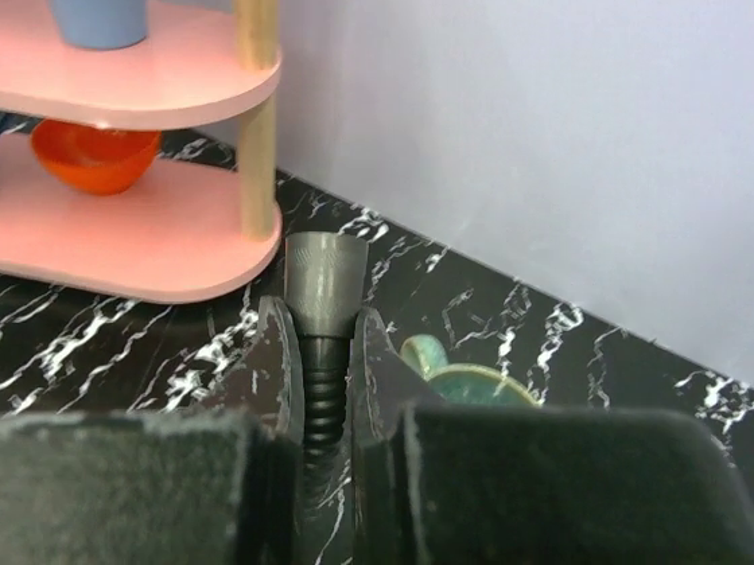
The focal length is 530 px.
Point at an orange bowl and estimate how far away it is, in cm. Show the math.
Pixel: (66, 158)
Edge pixels: (35, 153), (148, 165)
Span in the image = √((148 − 35)² + (165 − 153)²) = 114 px
Actual span ≈ 9.5 cm
Depth = focal length × actual span ÷ span in the image = 530 × 9.5 ÷ 114 = 44.2 cm
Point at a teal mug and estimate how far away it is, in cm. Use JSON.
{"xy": [473, 384], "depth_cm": 33.8}
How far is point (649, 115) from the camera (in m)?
0.380
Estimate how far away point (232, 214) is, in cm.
50.4
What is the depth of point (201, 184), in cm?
53.3
